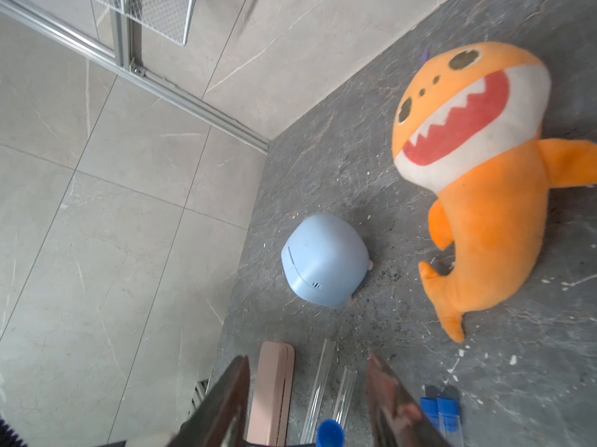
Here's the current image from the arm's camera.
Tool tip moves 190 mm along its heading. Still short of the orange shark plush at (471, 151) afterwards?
no
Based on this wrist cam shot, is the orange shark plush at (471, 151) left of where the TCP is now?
no
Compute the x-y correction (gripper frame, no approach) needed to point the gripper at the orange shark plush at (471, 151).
115 mm right, 51 mm up
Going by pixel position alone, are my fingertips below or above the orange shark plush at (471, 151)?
below
